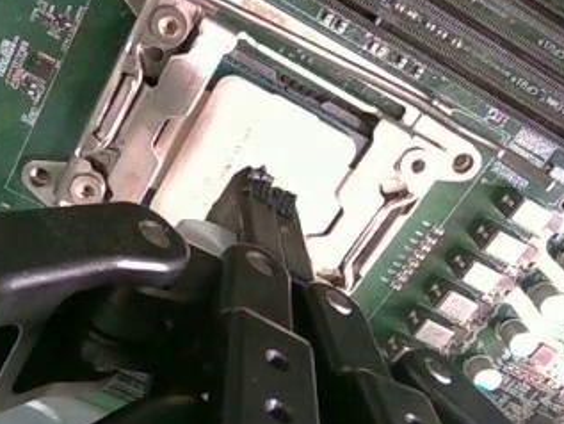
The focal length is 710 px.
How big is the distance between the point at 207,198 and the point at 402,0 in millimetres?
65

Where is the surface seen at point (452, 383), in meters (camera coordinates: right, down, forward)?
(0.029, 0.030, 0.125)

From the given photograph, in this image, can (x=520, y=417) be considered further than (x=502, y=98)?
Yes

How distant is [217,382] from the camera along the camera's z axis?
89 millimetres

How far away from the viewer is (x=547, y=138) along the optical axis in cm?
18.5

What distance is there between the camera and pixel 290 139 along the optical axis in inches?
6.82

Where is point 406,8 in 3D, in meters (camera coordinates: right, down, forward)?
(0.028, -0.047, 0.169)

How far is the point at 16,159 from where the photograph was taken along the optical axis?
0.584ft

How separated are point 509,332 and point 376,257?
0.047 meters

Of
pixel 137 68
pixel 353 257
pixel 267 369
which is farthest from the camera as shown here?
pixel 353 257

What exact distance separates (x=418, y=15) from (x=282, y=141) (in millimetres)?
42

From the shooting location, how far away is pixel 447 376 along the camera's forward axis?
126mm

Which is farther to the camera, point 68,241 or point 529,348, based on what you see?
point 529,348

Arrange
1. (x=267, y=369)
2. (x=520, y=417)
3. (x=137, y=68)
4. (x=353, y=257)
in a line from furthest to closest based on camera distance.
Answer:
1. (x=520, y=417)
2. (x=353, y=257)
3. (x=137, y=68)
4. (x=267, y=369)

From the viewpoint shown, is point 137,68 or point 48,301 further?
point 137,68

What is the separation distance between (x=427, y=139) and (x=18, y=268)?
0.397ft

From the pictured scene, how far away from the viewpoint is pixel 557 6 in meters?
0.172

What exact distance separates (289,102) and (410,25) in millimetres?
33

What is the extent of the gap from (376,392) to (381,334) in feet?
0.361

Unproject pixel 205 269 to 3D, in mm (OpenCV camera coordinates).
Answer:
(-14, 10, 125)

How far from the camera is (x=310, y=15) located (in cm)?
16.9

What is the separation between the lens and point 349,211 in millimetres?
185

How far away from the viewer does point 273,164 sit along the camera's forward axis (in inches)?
6.93
